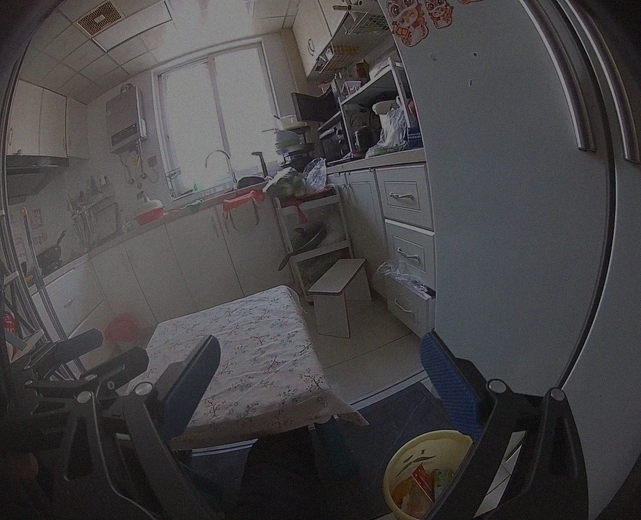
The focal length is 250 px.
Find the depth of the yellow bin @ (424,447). 40 centimetres.
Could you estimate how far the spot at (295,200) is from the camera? Its depth is about 131 centimetres.
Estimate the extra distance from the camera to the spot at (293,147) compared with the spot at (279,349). Depth difference is 112 centimetres.
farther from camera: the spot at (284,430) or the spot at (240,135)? The spot at (240,135) is further away.
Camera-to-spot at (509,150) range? 25 centimetres, roughly.
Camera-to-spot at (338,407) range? It's about 36 centimetres away.
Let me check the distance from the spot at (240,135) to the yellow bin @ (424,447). Best guess: 230 centimetres.
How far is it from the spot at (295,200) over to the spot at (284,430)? 116 centimetres or so.
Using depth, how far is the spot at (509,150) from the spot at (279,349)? Close to 57 centimetres.
